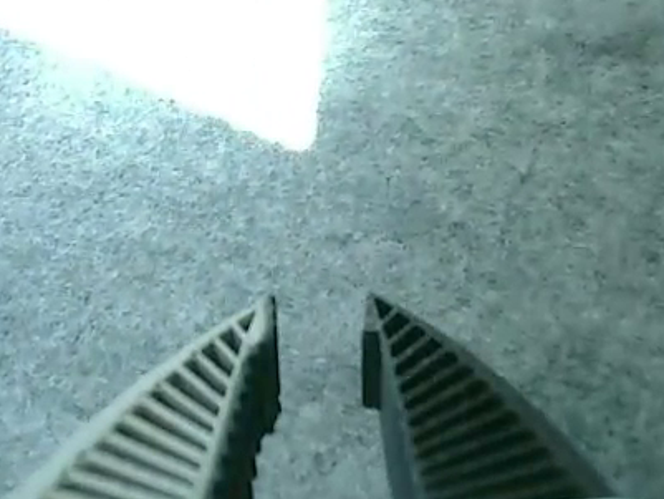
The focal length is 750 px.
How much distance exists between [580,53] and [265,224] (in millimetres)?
103

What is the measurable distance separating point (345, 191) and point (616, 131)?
0.075 metres

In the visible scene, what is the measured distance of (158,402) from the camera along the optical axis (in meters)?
0.103

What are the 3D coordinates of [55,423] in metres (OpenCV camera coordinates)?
(-0.075, 0.047, 0.212)

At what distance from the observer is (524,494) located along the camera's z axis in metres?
0.086

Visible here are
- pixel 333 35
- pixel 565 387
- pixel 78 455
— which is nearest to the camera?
pixel 78 455

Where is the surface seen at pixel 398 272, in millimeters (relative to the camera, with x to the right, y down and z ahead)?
(17, 6, 197)

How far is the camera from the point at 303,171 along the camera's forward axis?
0.724 ft

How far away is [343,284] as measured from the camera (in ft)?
0.657

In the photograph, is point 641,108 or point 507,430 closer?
point 507,430

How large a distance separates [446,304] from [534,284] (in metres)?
0.022

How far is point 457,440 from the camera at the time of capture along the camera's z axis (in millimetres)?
96

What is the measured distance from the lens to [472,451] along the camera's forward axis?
9.4 centimetres

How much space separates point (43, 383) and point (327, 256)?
0.292 ft

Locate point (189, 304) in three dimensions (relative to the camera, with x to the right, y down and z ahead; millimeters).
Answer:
(-40, 15, 216)

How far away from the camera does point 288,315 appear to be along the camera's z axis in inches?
7.96

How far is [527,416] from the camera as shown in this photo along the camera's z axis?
0.098 meters

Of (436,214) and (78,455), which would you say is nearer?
(78,455)

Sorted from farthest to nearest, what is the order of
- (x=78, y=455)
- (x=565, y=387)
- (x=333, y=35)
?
(x=333, y=35) > (x=565, y=387) > (x=78, y=455)

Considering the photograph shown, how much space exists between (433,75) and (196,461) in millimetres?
158

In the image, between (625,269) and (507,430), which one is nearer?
(507,430)

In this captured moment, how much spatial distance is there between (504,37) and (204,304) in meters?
0.118

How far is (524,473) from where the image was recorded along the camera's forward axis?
89 millimetres
